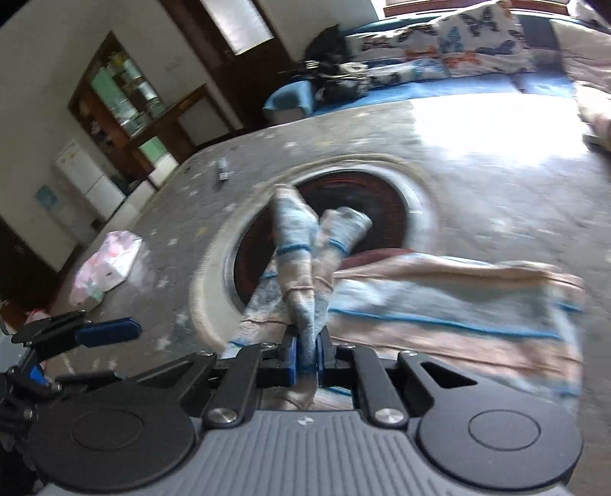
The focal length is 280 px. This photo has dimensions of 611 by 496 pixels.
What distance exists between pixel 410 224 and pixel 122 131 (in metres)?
5.306

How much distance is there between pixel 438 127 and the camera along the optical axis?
386mm

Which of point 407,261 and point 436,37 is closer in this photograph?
point 407,261

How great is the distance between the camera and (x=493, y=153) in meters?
0.302

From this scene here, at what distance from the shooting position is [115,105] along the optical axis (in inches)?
141.16

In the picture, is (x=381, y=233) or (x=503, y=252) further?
(x=381, y=233)

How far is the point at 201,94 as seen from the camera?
98.58 inches

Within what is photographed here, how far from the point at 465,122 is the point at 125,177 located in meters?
5.605

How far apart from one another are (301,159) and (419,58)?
5.063ft

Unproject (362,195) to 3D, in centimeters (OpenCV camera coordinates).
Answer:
(7.5, -9.2, 36.4)

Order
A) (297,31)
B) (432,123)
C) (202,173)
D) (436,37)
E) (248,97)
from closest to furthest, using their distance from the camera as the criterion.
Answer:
1. (432,123)
2. (202,173)
3. (436,37)
4. (297,31)
5. (248,97)

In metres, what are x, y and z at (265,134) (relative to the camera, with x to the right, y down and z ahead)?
(-0.103, -0.334, 0.669)

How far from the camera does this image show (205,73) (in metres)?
2.348

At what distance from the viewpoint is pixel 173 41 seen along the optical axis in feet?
6.710

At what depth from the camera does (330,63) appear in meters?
1.588

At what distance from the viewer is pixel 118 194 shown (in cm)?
404.8

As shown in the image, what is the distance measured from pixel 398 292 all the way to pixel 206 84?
3.173 m

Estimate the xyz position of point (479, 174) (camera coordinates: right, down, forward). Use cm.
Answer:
(21.5, -11.2, 29.1)

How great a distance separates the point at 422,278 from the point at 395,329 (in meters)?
0.055

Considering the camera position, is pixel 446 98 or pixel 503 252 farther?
pixel 446 98

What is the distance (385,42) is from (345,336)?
1965 mm

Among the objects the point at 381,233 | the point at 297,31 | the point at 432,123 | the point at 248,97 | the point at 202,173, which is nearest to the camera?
the point at 381,233

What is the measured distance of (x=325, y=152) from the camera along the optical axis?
47.3 cm
